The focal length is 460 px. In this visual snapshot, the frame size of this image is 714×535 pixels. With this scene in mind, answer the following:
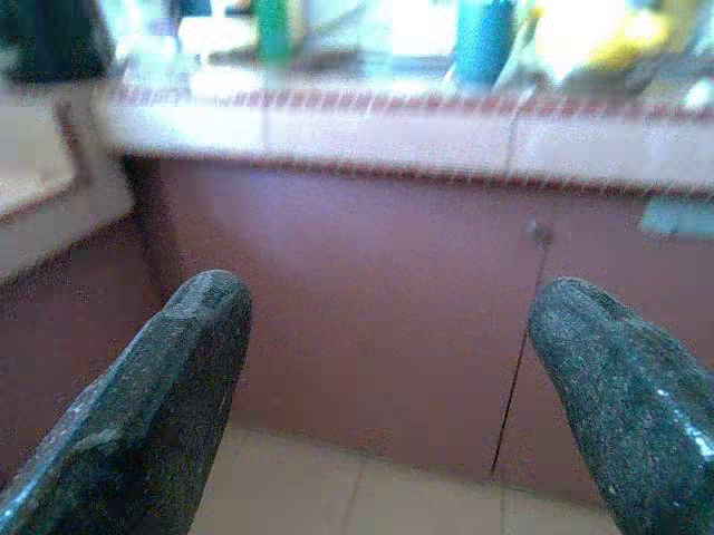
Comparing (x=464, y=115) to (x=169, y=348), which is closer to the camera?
(x=169, y=348)

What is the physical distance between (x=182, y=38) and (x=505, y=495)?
1157mm

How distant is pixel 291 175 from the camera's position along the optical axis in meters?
0.645

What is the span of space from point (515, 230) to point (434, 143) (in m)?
0.172

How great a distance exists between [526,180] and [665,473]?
476mm

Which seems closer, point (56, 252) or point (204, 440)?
point (204, 440)

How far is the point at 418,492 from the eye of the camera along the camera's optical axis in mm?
898

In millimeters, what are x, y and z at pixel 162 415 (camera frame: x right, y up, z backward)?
(-27, -21, -62)

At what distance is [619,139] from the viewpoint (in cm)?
44.9

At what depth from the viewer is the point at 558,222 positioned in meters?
0.566

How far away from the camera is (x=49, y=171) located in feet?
2.112

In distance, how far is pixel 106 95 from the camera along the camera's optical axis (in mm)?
613

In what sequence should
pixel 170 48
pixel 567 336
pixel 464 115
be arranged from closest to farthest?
pixel 567 336 → pixel 464 115 → pixel 170 48

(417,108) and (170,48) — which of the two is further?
(170,48)

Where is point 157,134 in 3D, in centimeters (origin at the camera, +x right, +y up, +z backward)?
(-27.4, 17.9, -61.1)

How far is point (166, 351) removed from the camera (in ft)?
0.225

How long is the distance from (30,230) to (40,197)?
0.154 ft

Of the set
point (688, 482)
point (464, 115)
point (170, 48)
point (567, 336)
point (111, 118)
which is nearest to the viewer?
point (688, 482)

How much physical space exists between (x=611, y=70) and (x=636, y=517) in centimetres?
51.0

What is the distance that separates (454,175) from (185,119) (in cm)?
35.6

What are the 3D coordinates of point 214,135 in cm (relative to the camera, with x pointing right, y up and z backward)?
(-18.8, 17.0, -58.5)

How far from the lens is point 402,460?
0.935m

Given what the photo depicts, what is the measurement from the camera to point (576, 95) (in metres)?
0.478
